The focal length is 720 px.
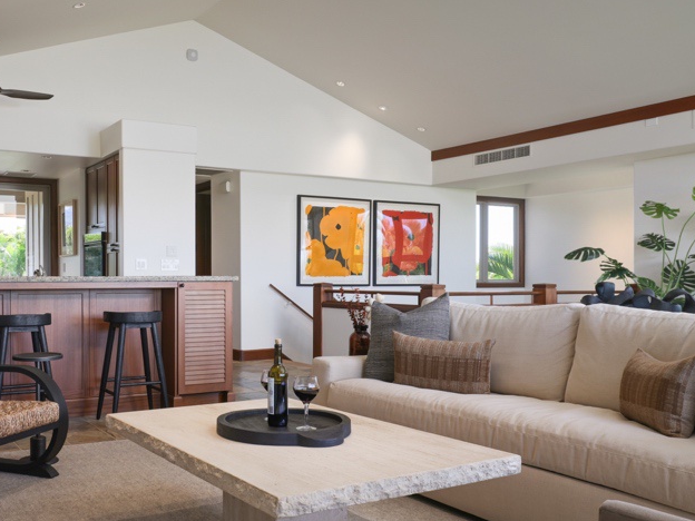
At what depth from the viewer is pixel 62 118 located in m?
6.95

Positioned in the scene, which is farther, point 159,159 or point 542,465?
point 159,159

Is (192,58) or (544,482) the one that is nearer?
(544,482)

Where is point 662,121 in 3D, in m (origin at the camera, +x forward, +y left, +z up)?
(7.97, -3.05, 1.38)

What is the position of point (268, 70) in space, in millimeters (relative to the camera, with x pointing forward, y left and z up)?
(8672, 980, 2271)

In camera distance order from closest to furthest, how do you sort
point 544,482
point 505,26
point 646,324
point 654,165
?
point 544,482 → point 646,324 → point 505,26 → point 654,165

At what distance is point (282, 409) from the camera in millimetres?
2490

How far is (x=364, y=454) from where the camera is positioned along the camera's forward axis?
87.4 inches

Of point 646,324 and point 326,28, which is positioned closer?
point 646,324

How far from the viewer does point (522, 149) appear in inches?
364

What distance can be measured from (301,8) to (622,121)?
3.60m

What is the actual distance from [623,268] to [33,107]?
6.38m

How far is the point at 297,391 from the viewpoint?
7.96 feet

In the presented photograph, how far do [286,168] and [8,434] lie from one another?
6189mm

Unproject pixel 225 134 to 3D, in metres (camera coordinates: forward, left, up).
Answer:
(8.24, 1.43, 1.46)

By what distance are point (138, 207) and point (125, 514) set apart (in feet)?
14.6

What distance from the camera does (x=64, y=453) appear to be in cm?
374

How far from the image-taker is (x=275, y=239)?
29.2ft

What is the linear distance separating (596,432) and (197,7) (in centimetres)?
605

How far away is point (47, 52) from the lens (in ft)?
22.7

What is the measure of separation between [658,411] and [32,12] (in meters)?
5.21

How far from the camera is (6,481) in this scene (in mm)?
3170

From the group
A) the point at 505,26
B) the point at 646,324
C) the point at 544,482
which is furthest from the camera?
the point at 505,26
